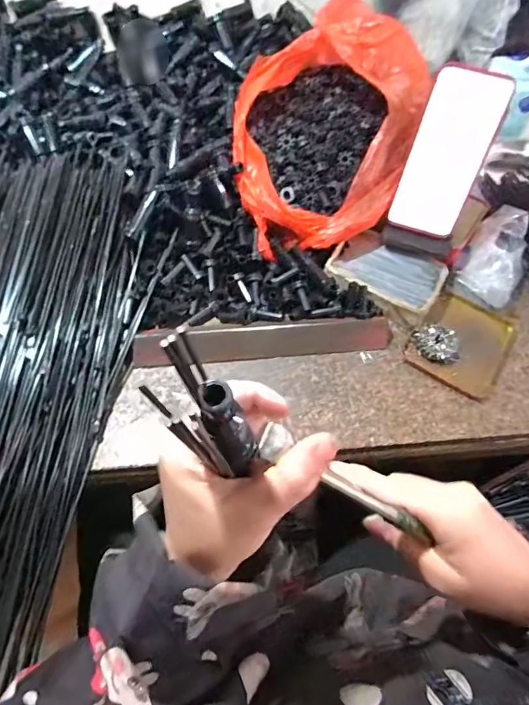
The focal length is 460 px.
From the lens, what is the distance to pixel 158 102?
2.090 ft

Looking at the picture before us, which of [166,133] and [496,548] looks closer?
[496,548]

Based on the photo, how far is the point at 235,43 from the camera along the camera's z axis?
69.1 cm

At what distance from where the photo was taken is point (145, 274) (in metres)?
0.518

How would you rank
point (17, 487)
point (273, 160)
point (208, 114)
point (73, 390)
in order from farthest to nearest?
1. point (208, 114)
2. point (273, 160)
3. point (73, 390)
4. point (17, 487)

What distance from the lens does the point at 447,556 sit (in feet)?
0.892

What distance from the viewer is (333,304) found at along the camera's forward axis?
0.540m

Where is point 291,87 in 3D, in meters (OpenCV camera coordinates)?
(0.036, -0.350, 0.614)

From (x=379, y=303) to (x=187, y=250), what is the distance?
0.237 meters

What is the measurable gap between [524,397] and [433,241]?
206 mm

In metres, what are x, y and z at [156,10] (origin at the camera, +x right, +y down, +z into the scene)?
(-0.164, -0.520, 0.703)

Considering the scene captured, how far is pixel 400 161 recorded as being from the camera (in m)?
0.530

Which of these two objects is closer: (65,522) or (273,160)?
(65,522)

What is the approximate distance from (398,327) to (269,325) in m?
0.159

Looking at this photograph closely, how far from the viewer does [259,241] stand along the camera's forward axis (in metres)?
0.548

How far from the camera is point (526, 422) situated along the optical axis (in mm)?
505

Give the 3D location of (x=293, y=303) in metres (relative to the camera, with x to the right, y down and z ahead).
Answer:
(0.034, -0.057, 0.541)

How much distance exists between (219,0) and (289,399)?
63.2 centimetres

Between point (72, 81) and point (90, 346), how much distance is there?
0.438 metres

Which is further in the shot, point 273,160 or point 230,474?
point 273,160

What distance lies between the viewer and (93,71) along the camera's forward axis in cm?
64.2

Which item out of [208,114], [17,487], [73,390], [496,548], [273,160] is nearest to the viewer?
[496,548]

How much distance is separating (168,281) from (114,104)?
28.2 centimetres
